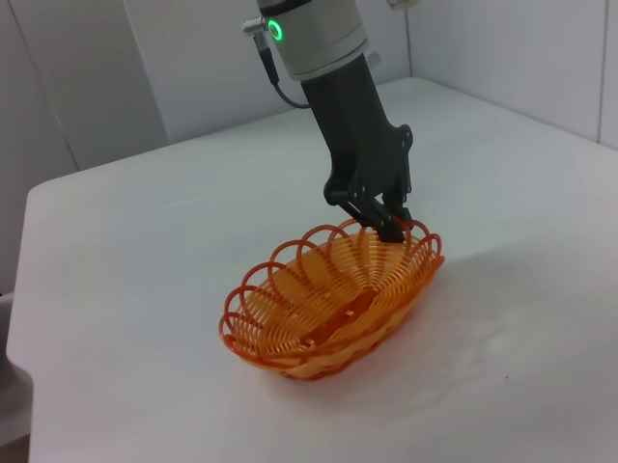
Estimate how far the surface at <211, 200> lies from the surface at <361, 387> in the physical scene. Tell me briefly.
Estimated: 35.7 cm.

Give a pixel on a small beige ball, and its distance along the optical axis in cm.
I can't tell, because I don't see any small beige ball.

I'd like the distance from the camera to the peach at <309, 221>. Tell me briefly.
This image doesn't seem to have a peach in it.

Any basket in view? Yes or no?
Yes

